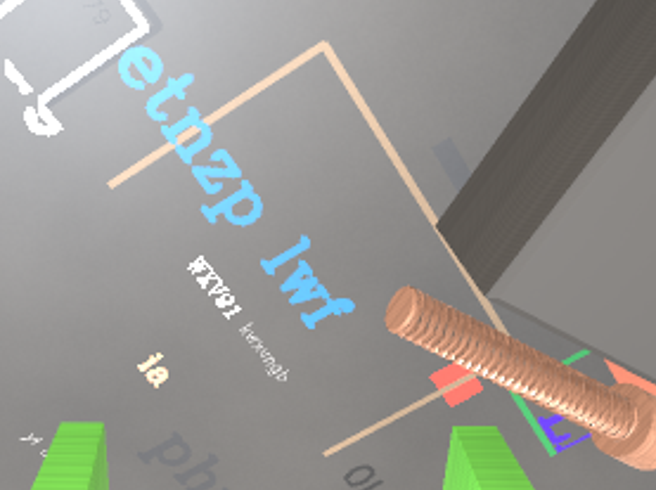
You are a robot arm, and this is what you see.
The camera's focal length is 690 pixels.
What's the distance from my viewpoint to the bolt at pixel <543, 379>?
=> 145 mm.
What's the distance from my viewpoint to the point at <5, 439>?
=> 148 mm.
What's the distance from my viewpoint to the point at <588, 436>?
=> 169 mm.
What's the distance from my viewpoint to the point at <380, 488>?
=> 168 mm.
